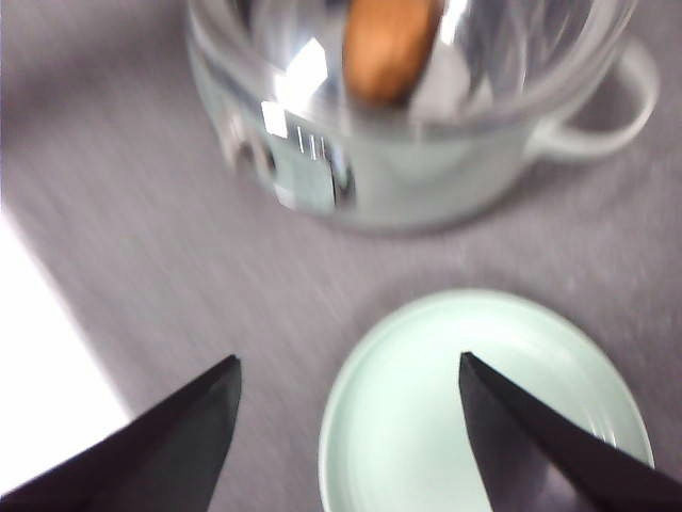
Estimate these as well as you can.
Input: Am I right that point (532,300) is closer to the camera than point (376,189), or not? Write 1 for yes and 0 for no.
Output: 0
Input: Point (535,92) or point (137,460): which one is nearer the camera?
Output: point (137,460)
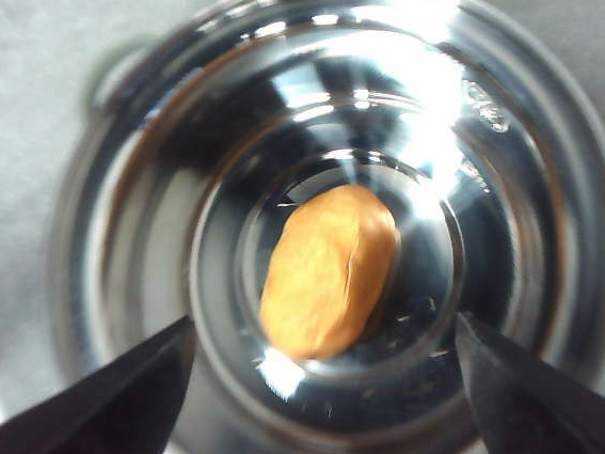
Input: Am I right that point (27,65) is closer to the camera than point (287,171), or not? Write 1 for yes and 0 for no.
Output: 0
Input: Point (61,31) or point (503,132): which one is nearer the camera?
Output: point (503,132)
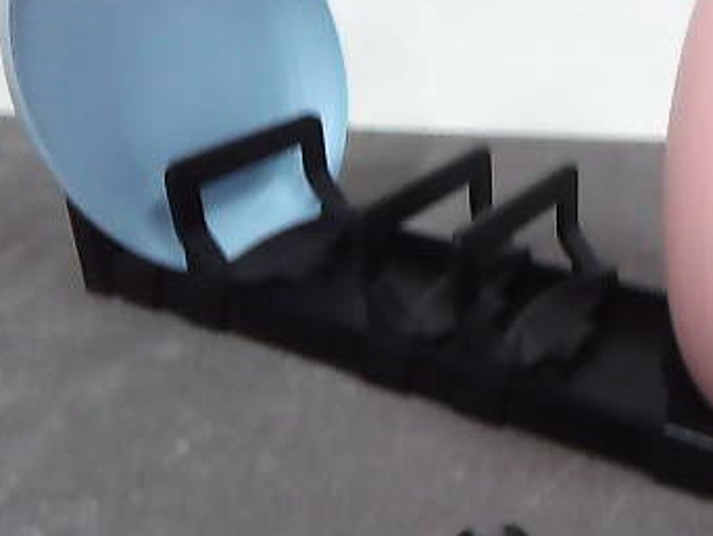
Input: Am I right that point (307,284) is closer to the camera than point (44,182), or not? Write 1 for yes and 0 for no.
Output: 1
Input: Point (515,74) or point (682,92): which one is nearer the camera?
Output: point (682,92)
